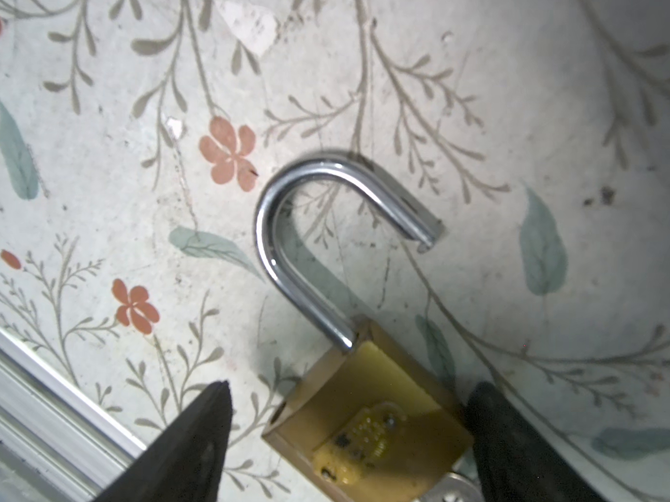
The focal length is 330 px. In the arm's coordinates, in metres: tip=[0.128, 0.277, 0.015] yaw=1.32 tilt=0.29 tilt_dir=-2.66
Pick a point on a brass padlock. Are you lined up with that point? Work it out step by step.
Brass padlock: at (370, 417)
Going straight down, the gripper lands at: (347, 401)
Gap right in the image ~ 0.008 m
Gap up in the image ~ 0.003 m
Image right, in the arm's axes = (cos(yaw), sin(yaw)) = (cos(1.32), sin(1.32)) = (0.248, 0.969)
Image up, in the arm's axes = (-sin(yaw), cos(yaw)) = (-0.969, 0.248)
Move = gap right * image right + gap up * image up = 0.008 * (0.248, 0.969) + 0.003 * (-0.969, 0.248) = (-0.001, 0.008) m
Target = tip + move = (0.128, 0.277) + (-0.001, 0.008) = (0.127, 0.285) m
Length of the move = sqrt((-0.001)**2 + 0.008**2) = 0.008 m
Lined up (within 0.02 m)? 0.008 < 0.02, so yes
